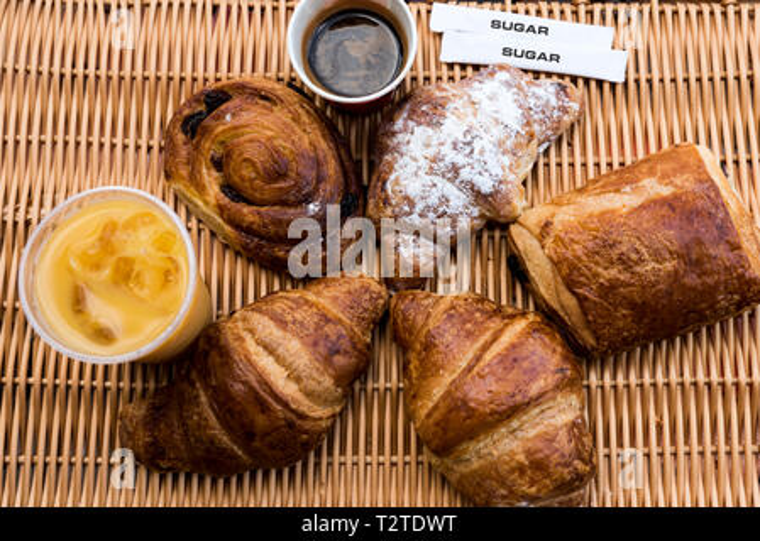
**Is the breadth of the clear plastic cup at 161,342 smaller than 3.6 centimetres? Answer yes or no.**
No.

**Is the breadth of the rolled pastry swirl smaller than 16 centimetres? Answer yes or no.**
Yes.

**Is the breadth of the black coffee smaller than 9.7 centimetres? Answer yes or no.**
Yes.

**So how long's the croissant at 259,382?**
Approx. 15.2 centimetres.

